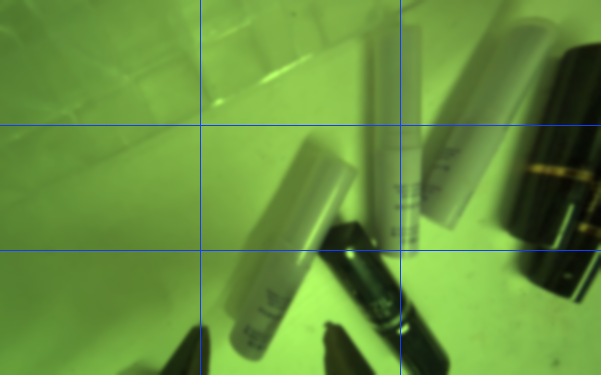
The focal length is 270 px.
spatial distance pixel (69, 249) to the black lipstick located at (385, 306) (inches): 4.9
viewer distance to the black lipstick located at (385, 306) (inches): 4.4
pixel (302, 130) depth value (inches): 4.3
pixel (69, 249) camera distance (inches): 3.7
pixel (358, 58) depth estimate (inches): 4.4
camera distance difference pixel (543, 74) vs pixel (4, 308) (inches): 1.6
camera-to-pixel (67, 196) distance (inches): 3.6
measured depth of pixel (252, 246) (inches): 4.5
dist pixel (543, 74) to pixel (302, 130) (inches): 4.4
